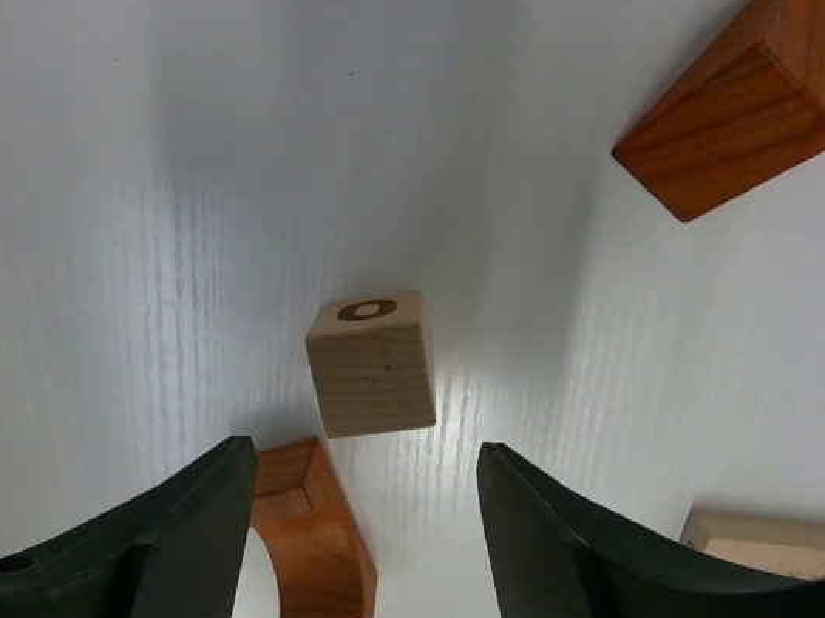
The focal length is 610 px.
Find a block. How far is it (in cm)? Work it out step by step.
Location: (763, 102)
Edge pixels: (704, 53), (814, 155)
Span in pixels = √((814 − 704)² + (155 − 53)²) = 150 px
True span ≈ 3.5 cm
Distance = focal length × true span / span in pixels = 610 × 3.5 / 150 = 14.2 cm
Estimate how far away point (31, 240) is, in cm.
18.0
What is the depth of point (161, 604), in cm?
9.1
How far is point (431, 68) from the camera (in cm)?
15.6
